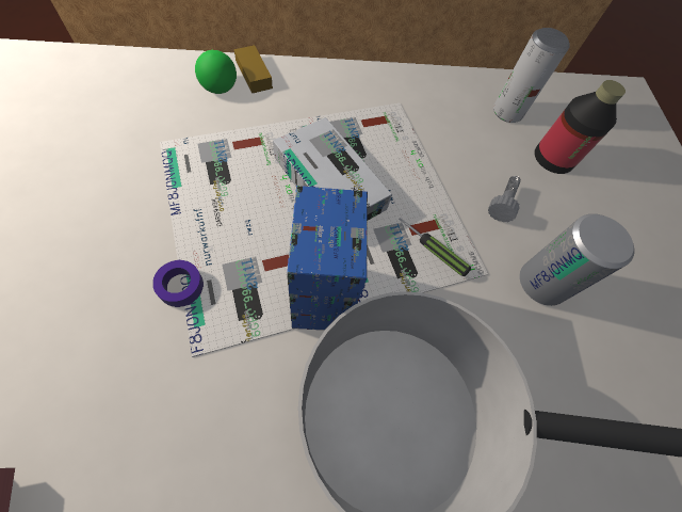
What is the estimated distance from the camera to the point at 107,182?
527 mm

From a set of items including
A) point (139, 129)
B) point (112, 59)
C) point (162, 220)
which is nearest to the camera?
point (162, 220)

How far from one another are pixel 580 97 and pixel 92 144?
2.259ft

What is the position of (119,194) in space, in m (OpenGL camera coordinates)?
(-0.297, 0.082, -0.520)

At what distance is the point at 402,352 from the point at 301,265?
7.89 inches

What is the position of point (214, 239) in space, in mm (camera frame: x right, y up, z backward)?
(-163, 21, -500)

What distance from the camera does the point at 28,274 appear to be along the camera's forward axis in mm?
460

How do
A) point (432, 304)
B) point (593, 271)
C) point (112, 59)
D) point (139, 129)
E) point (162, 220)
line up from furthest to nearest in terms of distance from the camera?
point (112, 59)
point (139, 129)
point (162, 220)
point (593, 271)
point (432, 304)

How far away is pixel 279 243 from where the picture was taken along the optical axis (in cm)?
50.5

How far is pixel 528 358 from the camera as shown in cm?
46.7

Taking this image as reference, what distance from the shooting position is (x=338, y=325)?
36.5 cm

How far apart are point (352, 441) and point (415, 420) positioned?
0.072 m

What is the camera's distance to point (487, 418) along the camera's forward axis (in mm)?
401

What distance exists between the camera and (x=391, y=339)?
1.506 ft

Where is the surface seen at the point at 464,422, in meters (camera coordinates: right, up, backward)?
(0.135, -0.182, -0.424)

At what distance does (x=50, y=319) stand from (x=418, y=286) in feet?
1.418

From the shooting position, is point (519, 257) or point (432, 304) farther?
point (519, 257)

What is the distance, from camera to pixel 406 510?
0.383 meters

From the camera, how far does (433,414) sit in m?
0.425

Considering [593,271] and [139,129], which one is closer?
[593,271]

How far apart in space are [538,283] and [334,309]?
0.864ft

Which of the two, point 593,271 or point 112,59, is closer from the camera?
point 593,271

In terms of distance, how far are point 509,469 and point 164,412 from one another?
1.110 ft
